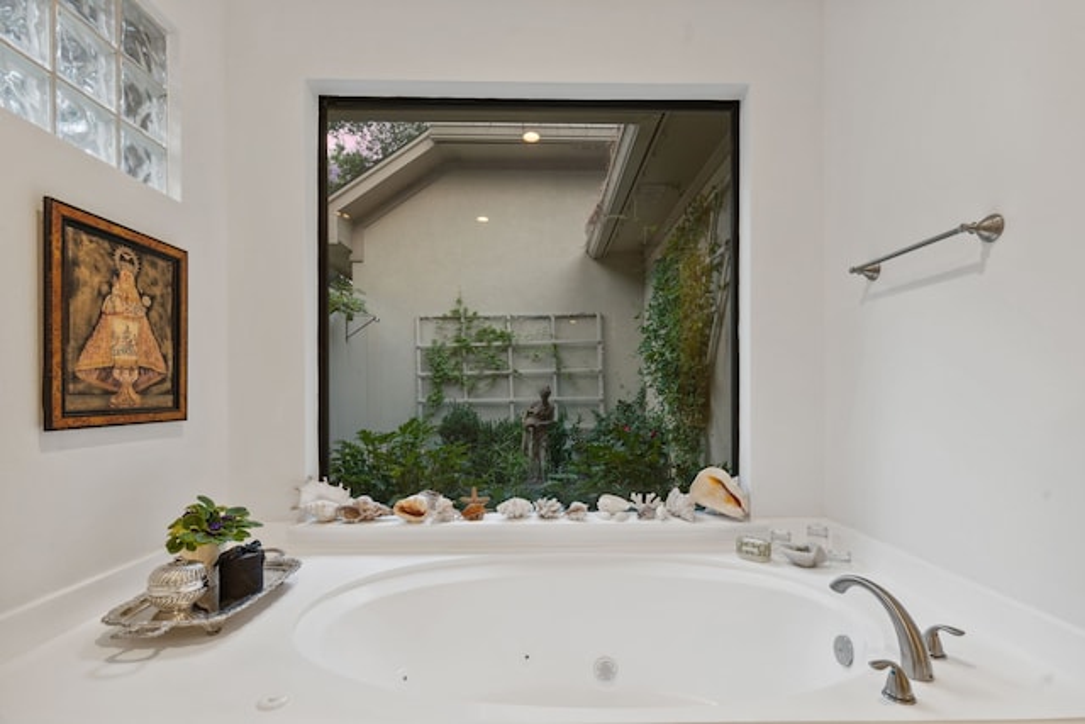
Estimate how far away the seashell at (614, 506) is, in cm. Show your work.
Edge pixels: (596, 502), (630, 510)
Actual span ≈ 12.7 cm
Span in the image = sqrt((630 - 596)^2 + (510 - 502)^2) = 35 px
Focal length ≈ 570 px
Depth = focal length * actual span / span in the image = 570 * 12.7 / 35 = 206.8 cm
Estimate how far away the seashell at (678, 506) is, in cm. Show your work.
Edge pixels: (678, 489), (678, 519)
Actual span ≈ 10.5 cm
Span in the image = 519 - 489 = 30 px
Depth = focal length * actual span / span in the image = 570 * 10.5 / 30 = 199.5 cm
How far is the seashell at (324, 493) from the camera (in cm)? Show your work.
Edge pixels: (298, 496), (349, 491)
Actual span ≈ 17.7 cm
Span in the image = sqrt((349 - 298)^2 + (496 - 491)^2) = 51 px
Depth = focal length * actual span / span in the image = 570 * 17.7 / 51 = 197.8 cm
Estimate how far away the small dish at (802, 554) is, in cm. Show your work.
Edge pixels: (780, 553), (826, 553)
Actual span ≈ 14.0 cm
Span in the image = 826 - 780 = 46 px
Depth = focal length * actual span / span in the image = 570 * 14.0 / 46 = 173.5 cm
